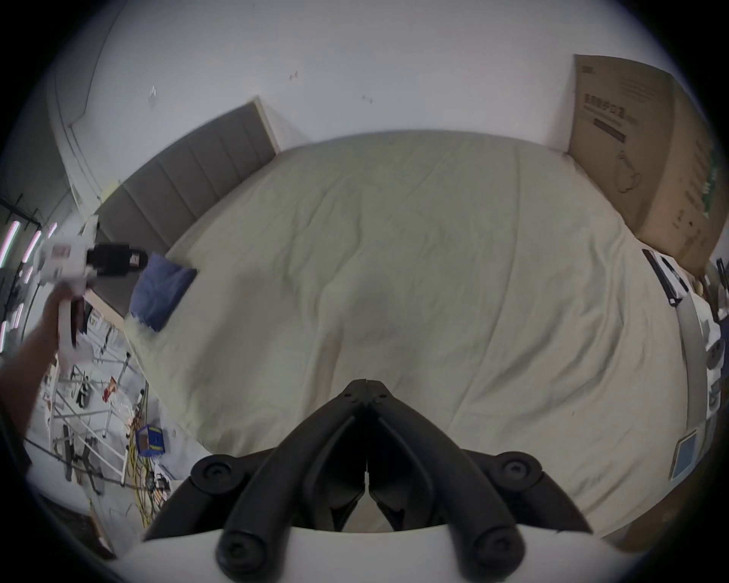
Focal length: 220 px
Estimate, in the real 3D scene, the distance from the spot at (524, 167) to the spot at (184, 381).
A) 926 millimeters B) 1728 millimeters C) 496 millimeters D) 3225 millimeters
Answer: A
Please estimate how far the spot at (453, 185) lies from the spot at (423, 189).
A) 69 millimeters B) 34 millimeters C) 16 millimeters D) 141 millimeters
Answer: A
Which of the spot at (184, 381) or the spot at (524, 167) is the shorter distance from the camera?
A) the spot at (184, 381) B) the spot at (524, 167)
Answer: A
